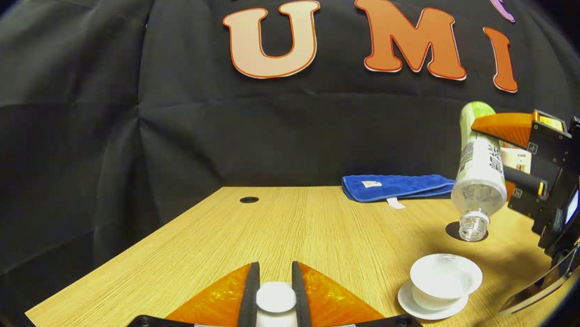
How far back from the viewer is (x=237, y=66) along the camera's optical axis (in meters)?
0.644

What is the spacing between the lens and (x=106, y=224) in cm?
43.6

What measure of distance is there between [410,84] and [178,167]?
0.824 meters

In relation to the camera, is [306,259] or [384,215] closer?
[306,259]

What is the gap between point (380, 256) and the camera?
31.8 centimetres

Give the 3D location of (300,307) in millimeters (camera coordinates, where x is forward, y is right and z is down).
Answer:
(88, 6, 79)

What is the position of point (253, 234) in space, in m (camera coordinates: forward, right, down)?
(0.425, -0.071, 0.160)

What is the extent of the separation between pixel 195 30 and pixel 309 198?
2.446 ft

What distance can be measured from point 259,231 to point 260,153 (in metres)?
0.350

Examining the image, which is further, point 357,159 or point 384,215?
point 357,159

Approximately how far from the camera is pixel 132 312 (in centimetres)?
15.6

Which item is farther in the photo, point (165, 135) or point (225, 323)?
point (165, 135)

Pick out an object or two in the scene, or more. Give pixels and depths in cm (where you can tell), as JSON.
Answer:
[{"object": "open white teacup", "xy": [444, 278]}, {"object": "wooden table", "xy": [315, 230], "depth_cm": 44.0}, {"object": "coaster", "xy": [455, 230], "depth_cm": 35.2}, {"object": "white teacup lid", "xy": [276, 299], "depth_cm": 9.8}, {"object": "folded blue cloth", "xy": [396, 186], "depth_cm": 62.0}, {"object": "water bottle", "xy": [477, 171]}]

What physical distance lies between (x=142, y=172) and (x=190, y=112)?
0.277m

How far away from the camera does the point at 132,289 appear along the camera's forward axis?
7.90 inches

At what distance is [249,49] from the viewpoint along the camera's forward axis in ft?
2.050

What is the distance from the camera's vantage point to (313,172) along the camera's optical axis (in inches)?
28.98

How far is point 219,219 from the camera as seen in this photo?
19.39 inches
